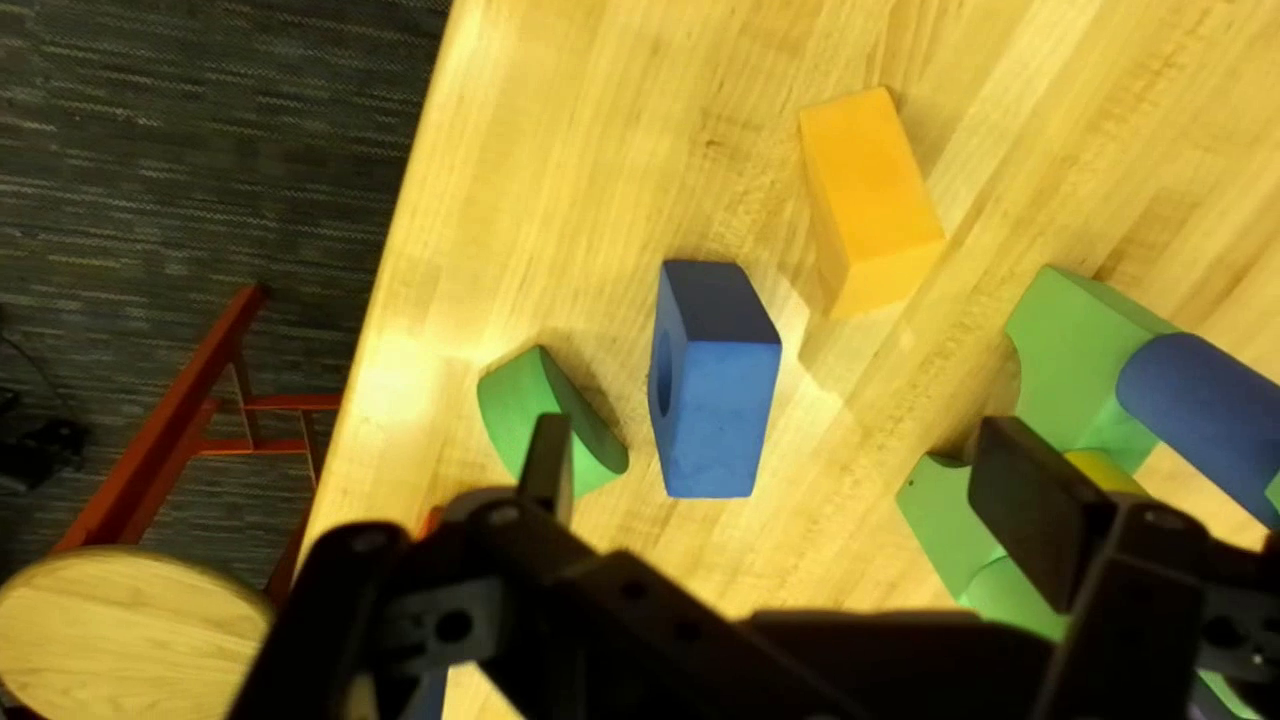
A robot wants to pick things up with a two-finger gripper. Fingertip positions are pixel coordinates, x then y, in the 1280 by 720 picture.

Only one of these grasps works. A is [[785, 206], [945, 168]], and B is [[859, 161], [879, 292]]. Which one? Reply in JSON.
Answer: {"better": "A", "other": "slips"}

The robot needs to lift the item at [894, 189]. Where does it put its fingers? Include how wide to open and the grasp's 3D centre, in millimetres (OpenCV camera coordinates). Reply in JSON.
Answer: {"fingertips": [[799, 252], [940, 207]], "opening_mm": 61, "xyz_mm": [97, -55, 310]}

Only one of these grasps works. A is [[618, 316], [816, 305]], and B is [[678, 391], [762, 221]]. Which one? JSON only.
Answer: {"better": "A", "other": "finger_hits_object"}

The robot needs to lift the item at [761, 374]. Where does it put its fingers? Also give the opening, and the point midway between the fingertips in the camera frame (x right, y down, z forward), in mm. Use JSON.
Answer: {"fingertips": [[632, 378], [779, 410]], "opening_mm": 67, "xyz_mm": [28, 15, 311]}

